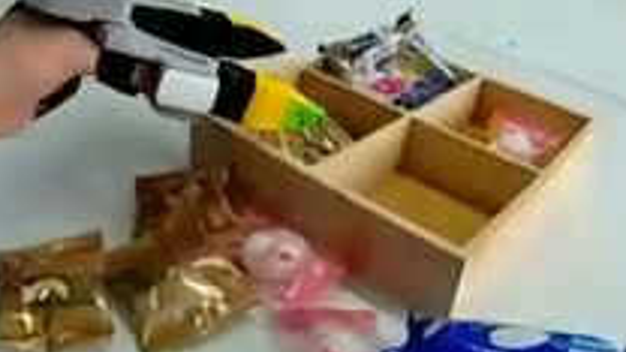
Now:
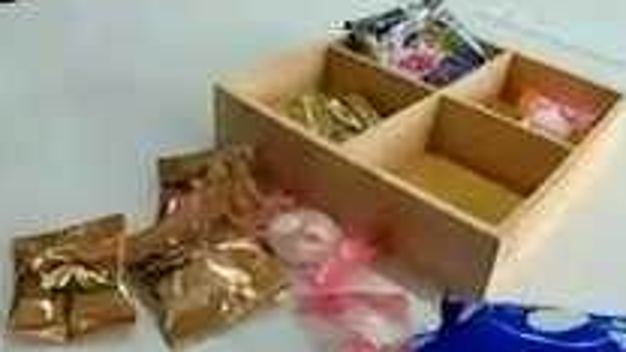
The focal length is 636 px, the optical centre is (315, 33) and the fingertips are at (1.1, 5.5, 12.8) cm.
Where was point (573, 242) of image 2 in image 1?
[537, 262]
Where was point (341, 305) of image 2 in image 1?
[311, 321]
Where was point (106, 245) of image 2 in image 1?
[85, 260]
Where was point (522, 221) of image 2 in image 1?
[487, 241]
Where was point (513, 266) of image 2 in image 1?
[477, 285]
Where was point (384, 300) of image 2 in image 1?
[353, 317]
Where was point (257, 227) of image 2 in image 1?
[231, 244]
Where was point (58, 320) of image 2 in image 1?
[38, 332]
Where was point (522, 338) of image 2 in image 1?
out of view
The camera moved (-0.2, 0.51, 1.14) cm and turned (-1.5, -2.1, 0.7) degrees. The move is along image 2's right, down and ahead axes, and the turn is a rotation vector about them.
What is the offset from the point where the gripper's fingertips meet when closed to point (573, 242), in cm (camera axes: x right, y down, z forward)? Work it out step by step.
Match in image 1: (537, 262)
Lens distortion: too large to triangulate
Depth ≈ 33.0 cm
Right of the camera ≈ 14.8 cm
Down from the camera ≈ 12.0 cm
From the fingertips = (right, down, depth) − fingertips = (14.8, 12.0, 33.0) − (1.1, 5.5, 12.8) = (13.7, 6.5, 20.2) cm
Between the fingers? no
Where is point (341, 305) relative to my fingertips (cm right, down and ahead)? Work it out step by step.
Match in image 1: (311, 321)
Lens distortion: too large to triangulate
Depth ≈ 27.4 cm
Right of the camera ≈ 1.2 cm
Down from the camera ≈ 12.6 cm
From the fingertips = (right, down, depth) − fingertips = (1.2, 12.6, 27.4) − (1.1, 5.5, 12.8) = (0.1, 7.1, 14.6) cm
Between the fingers? no
